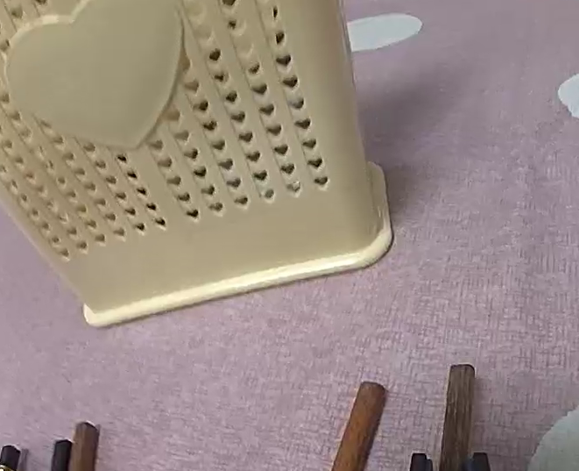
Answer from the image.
The spot at (x=187, y=262) and the spot at (x=563, y=313): which one is nearer to the camera?
That's the spot at (x=563, y=313).
Given the spot at (x=271, y=196) and the spot at (x=143, y=303), return the one closer to the camera.
The spot at (x=271, y=196) is nearer.
Compute the depth of the spot at (x=215, y=343) in camera coordinates. Report lengths in mm.
186 millimeters from the camera.
From this vantage point, how far off is the spot at (x=365, y=298) (mm)?
Its depth is about 178 millimeters.
Tell me the distance between the camera and the spot at (x=354, y=168). Report lengths in mm.
Its depth is about 169 millimeters.
how far between the spot at (x=187, y=262) and the spot at (x=143, y=303)
Report lengths in mm.
Estimated: 30 millimeters.
Not the pixel distance, the real one: how far is the spot at (x=215, y=343) from the spot at (x=365, y=298) (mm)?
About 55 millimeters, straight-line.
